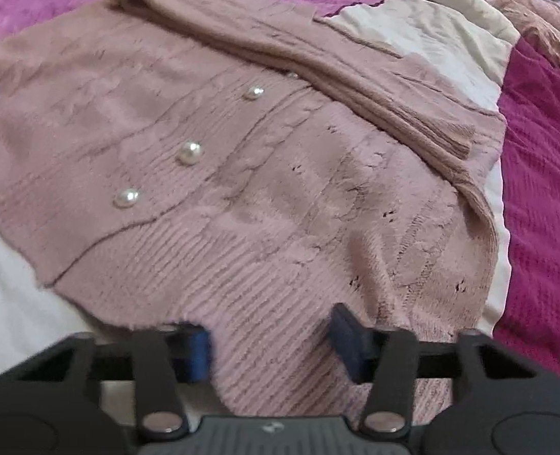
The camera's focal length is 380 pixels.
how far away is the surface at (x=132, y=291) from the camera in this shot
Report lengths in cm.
16.2 cm
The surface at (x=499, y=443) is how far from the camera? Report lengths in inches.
1.8 in
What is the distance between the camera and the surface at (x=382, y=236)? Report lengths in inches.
8.4 in
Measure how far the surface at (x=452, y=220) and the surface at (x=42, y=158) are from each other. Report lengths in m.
0.268 m
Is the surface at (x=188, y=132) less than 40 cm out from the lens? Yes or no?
Yes
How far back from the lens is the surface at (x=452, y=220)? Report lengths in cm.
24.4 cm
